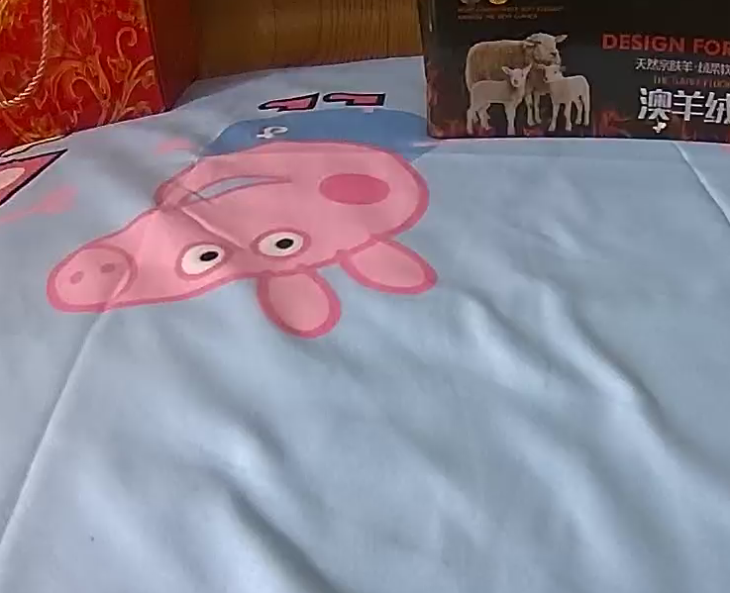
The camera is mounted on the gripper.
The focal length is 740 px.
What's the range from the camera to the point at (27,495)? -> About 18.1 centimetres.
From this vantage point, how far off is the open black box at (625,49)? -> About 30.5 centimetres.
Which of the point at (491,40) or the blue sheet at (444,376) is the shorter distance from the camera? -> The blue sheet at (444,376).
Distance of the point at (672,573) from the lens? -> About 13.6 centimetres.
Range to the point at (386,249)? -> About 25.5 centimetres.
I want to know how far the point at (407,48) is from the camera. -> About 52.7 centimetres.
depth from camera for the point at (502,233) -> About 25.7 centimetres.
